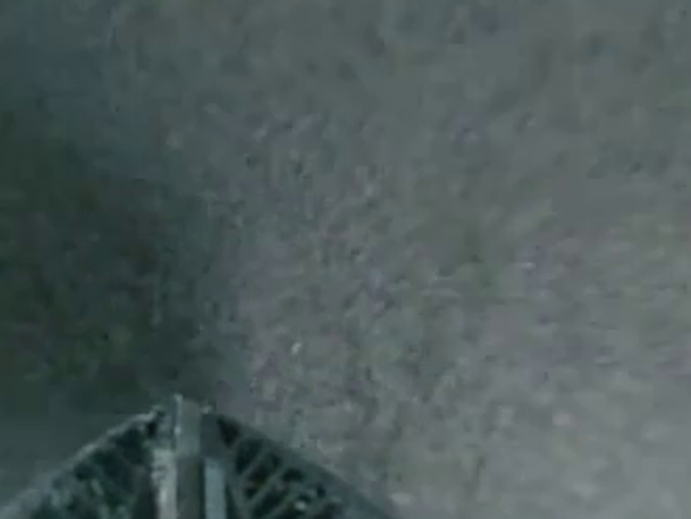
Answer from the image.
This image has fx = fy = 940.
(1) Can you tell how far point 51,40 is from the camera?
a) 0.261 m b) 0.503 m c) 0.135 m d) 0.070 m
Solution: c) 0.135 m
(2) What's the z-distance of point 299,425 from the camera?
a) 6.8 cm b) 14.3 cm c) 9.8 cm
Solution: b) 14.3 cm
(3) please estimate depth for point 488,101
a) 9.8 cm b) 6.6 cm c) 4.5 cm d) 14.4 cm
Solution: d) 14.4 cm
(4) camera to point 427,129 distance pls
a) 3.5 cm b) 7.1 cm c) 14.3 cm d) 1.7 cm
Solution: c) 14.3 cm
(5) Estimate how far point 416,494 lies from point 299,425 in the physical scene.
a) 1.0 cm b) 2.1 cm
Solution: b) 2.1 cm
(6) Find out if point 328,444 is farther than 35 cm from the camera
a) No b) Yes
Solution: a) No
